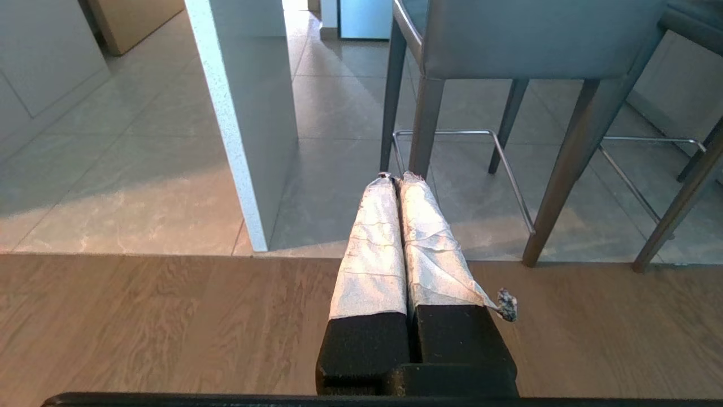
Answer this for the image: the point at (647, 304) closer to the camera than the point at (387, 41)? (Y/N)
Y

Next, the distance between the point at (159, 116) and the point at (647, 304).
distance from the point at (159, 116) to the point at (647, 304) is roughly 180.8 centimetres

What's the spatial distance between the point at (592, 225) and the point at (132, 385)?
Measured point to point, the point at (592, 225) and the point at (132, 385) are 127.1 centimetres apart.

How long would a straight line from the point at (223, 99) to the point at (476, 208) be?
The point at (476, 208) lies at a distance from the point at (223, 99) of about 80.1 centimetres.

Tell me how far into the scene the point at (592, 225) sits, measured from the camera.
The camera's distance to the point at (592, 225) comes out to 111.3 centimetres.

How much distance separates the camera from the point at (159, 116)?
The point at (159, 116) sits 154.6 centimetres from the camera.

Distance of the point at (476, 208) from the lens?
The point at (476, 208) has a depth from the camera of 115.7 centimetres.

How far into the scene is the point at (132, 385), counting from the camera?
The range from the camera to the point at (132, 385) is 75.2 centimetres.

